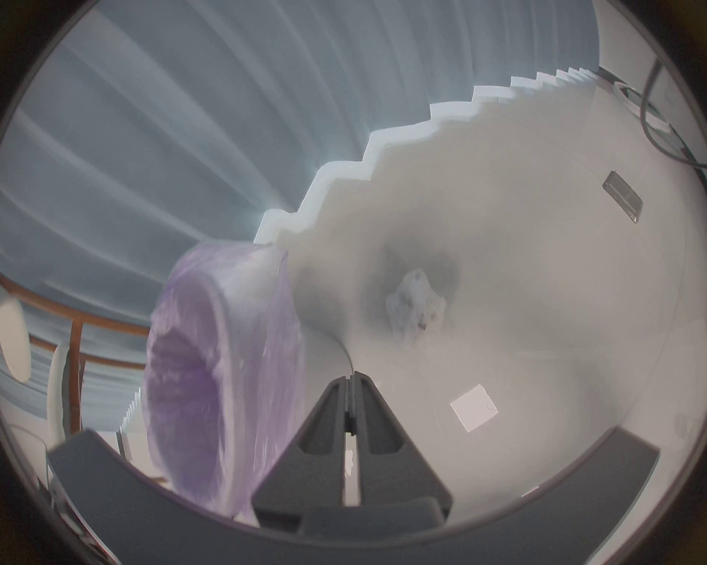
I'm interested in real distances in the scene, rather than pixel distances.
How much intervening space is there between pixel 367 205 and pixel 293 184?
187 mm

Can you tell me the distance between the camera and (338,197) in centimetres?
46.5

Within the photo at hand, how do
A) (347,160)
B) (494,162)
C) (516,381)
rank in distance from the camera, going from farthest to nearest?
(347,160) > (494,162) > (516,381)

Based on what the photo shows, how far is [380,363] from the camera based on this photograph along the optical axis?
295 millimetres

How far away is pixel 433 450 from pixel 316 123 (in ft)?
2.163

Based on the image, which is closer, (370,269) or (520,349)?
(520,349)

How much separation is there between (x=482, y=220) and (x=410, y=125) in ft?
1.148

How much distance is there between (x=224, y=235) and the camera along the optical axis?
0.412 m

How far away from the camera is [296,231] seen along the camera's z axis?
48.5cm

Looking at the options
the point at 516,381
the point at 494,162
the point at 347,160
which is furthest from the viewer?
the point at 347,160

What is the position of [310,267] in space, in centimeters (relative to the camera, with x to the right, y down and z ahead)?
(-9.5, -3.4, 42.1)

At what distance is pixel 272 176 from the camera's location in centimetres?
36.5

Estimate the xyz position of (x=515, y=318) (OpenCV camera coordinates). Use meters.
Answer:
(0.241, 0.053, 0.229)

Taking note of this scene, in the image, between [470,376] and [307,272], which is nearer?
[470,376]

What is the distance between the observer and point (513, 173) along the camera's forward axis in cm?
28.1

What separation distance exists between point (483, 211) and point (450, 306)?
18.7cm

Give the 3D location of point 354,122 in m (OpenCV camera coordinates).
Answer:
(0.002, -0.371, 0.365)

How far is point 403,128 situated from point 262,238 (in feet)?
1.657

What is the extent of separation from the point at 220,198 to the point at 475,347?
600mm

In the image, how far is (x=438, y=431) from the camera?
0.721 feet

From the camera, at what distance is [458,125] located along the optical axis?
0.373 m

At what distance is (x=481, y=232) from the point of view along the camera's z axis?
28.9 centimetres

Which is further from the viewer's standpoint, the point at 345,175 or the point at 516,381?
the point at 345,175
